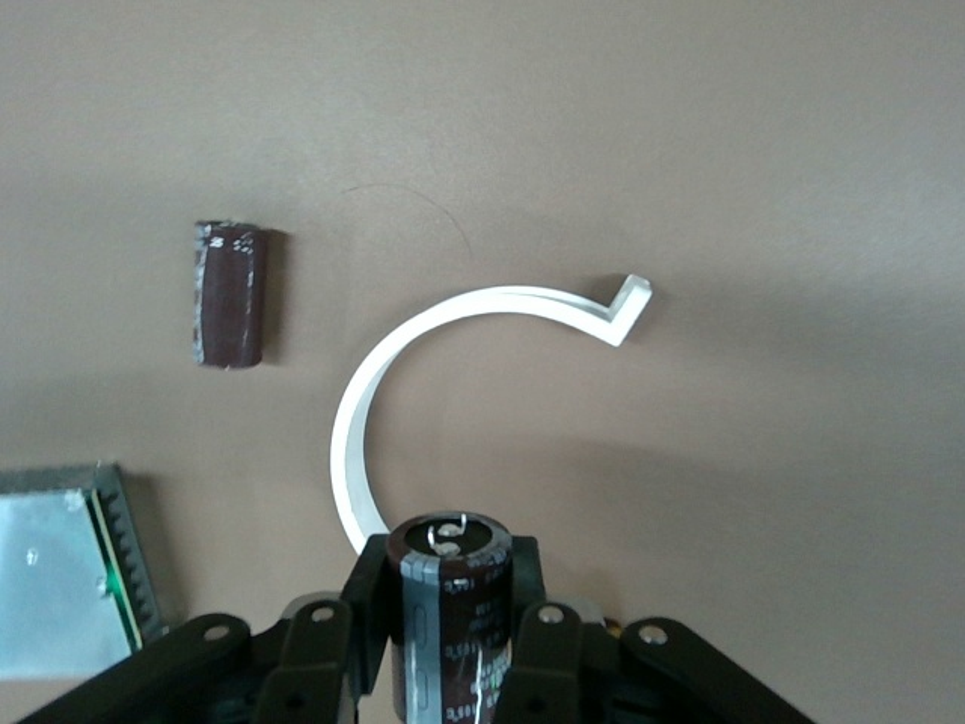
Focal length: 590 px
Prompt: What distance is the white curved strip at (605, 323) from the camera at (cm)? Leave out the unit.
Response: 22.8

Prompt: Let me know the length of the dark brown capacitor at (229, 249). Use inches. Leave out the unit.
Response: 2.4

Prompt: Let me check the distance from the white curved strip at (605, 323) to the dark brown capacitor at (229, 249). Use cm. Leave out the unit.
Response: 15.8

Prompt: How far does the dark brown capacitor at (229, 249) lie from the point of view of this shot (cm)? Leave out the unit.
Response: 24.3

